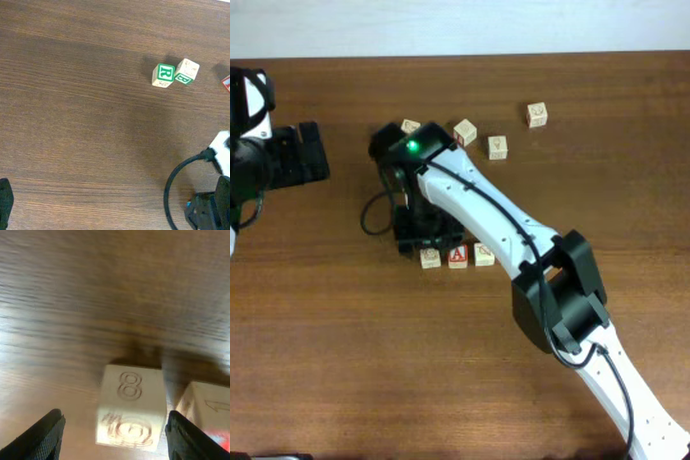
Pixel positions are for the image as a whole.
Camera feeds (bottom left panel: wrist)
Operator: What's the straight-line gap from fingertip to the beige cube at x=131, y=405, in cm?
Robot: 1.2 centimeters
